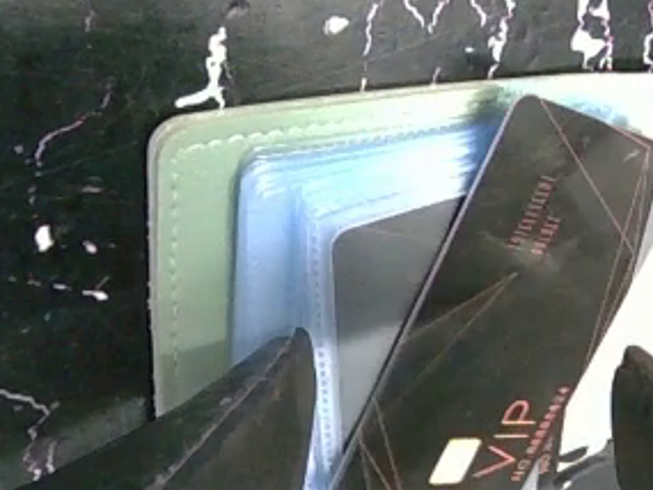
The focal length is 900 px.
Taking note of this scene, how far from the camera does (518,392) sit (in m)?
0.178

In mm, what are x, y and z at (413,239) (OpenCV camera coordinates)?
(15, -1, 148)

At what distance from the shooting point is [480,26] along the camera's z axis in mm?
143

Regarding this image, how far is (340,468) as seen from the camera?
0.167 meters

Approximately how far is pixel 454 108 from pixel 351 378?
0.050 meters

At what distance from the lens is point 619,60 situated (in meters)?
0.162

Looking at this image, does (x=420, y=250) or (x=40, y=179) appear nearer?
(x=40, y=179)

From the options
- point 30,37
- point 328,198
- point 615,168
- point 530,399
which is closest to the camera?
point 30,37

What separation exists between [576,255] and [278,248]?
2.34 inches

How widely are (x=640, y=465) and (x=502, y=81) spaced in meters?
0.067

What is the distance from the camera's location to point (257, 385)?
121mm

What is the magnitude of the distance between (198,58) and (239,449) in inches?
2.07

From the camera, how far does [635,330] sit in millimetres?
200

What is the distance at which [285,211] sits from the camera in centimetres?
13.5

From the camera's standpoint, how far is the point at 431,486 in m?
0.181

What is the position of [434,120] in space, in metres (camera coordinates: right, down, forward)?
(0.017, -0.020, 0.143)

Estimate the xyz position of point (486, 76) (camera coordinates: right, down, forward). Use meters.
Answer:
(0.027, -0.028, 0.149)

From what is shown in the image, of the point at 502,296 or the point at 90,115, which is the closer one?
the point at 90,115

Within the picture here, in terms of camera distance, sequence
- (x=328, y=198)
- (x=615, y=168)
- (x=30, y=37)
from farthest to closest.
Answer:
(x=615, y=168)
(x=328, y=198)
(x=30, y=37)

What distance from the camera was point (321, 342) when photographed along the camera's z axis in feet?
0.498

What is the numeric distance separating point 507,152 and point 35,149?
0.071 m

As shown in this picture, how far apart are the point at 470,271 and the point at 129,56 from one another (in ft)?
0.222
